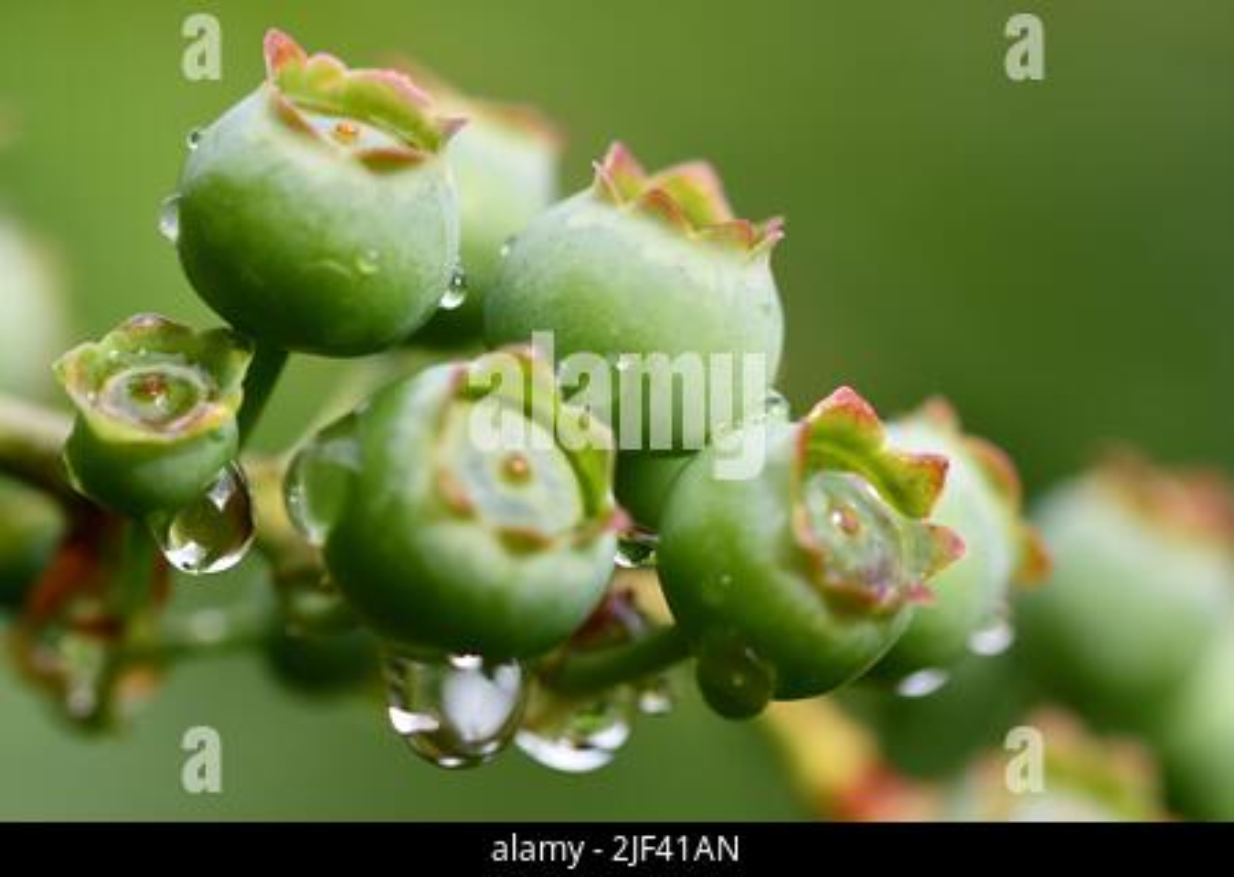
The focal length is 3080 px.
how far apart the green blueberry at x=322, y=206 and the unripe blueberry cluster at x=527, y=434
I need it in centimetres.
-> 1.0 cm
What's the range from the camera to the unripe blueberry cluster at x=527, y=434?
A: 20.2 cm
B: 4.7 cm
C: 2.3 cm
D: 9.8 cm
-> D
